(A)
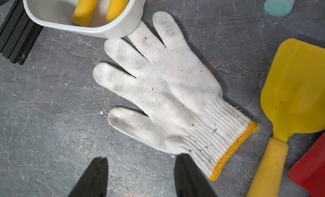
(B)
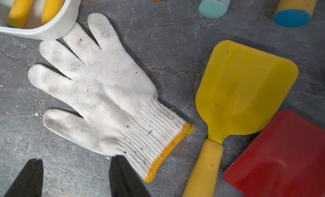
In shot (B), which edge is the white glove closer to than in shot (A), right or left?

left

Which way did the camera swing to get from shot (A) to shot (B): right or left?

right

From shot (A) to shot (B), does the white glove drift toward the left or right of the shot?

left

